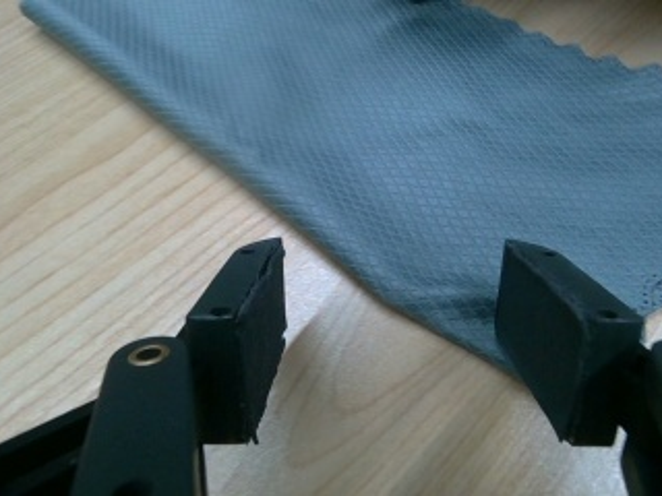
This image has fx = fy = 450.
Which is more close to camera, point (536,85) or point (625,348)?

point (625,348)

Which is the more distant of point (325,21) and point (280,414)?

point (325,21)

Compute the depth of point (389,120) in camera coordinates. (in centimeters)

14.8

Need to know how much deeper point (352,54) is than point (580,346). (in centimeters)

10.1

Tell me how far it is between point (280,414) and point (536,85). (in centimeters)

13.4

Roughly how far is point (325,21) from point (625,348) in the actual scene? (in centimeters)

16.0

